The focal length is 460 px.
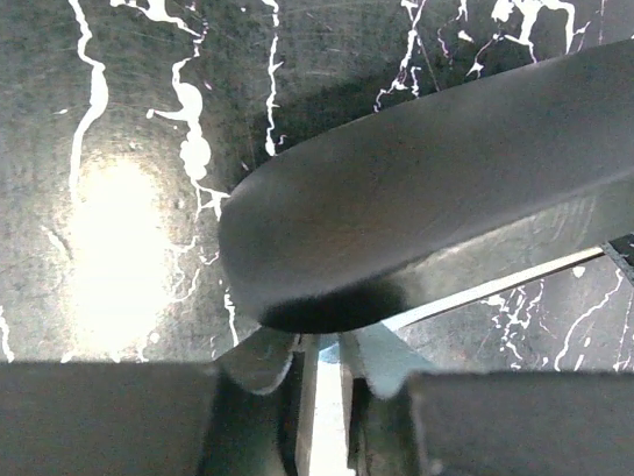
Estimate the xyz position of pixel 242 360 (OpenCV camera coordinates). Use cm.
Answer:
(-1.4, 2.2, 8.3)

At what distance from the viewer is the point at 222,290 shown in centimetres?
15.4

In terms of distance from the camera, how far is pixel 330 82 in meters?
0.142

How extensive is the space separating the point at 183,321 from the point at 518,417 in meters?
0.138

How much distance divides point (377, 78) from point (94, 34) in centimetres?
8.4

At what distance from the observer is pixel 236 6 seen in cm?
13.2

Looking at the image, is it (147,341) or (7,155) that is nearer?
(7,155)

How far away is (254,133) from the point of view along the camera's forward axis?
14.2 cm

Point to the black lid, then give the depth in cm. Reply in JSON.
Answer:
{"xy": [460, 173], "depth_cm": 8.7}

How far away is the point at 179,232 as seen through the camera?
0.481 feet

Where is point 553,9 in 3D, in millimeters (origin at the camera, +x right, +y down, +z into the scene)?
(79, -77, 148)

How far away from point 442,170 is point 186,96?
0.277 feet

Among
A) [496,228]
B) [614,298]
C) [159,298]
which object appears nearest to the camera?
[496,228]

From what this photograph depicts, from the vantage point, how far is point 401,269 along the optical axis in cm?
8.0

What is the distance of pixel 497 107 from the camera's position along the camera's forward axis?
0.315 ft

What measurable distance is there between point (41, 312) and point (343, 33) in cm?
12.9

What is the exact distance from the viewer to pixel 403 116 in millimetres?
108
